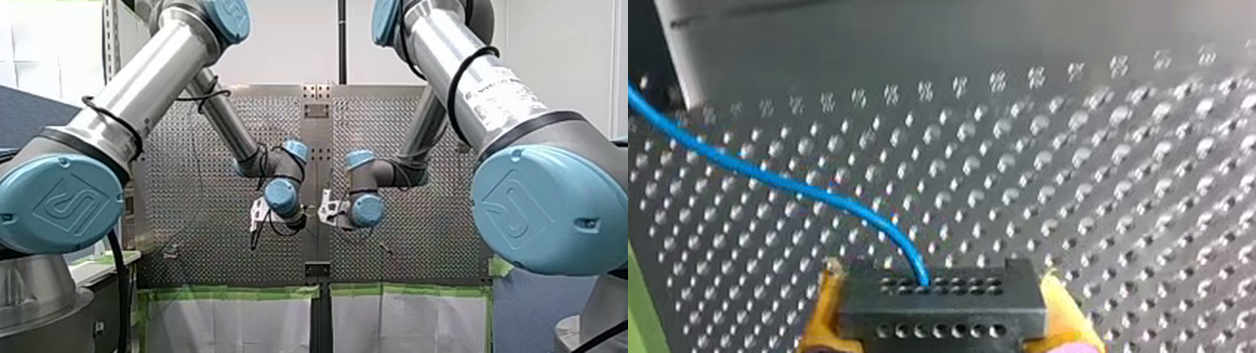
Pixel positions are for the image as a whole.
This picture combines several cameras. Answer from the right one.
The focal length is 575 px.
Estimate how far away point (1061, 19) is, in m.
0.28
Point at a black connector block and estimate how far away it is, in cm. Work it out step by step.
Pixel: (945, 303)
Opposite edges: (837, 309), (1043, 307)
Apparent size = √((1043 − 837)² + (309 − 307)²) = 206 px
Real size ≈ 4.0 cm
Distance = focal length × real size / apparent size = 575 × 4.0 / 206 = 11.2 cm
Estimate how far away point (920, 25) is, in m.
0.30
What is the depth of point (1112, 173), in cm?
30.6
